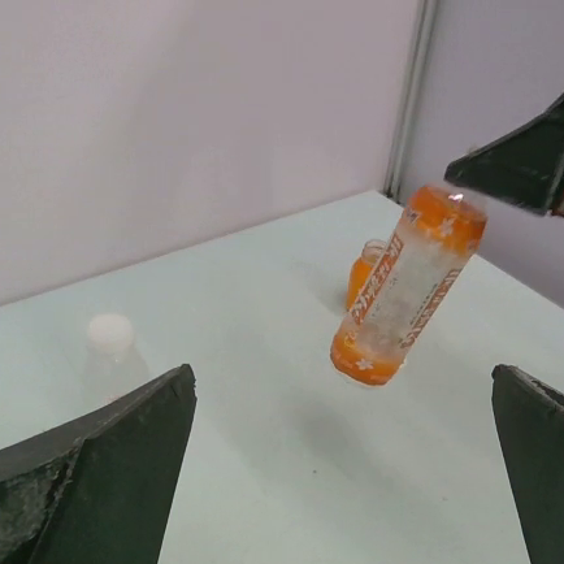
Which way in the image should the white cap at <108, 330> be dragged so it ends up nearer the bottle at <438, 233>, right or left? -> Right
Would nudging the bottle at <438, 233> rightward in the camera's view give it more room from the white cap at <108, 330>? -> Yes
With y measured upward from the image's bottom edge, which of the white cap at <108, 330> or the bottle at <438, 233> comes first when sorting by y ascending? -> The white cap
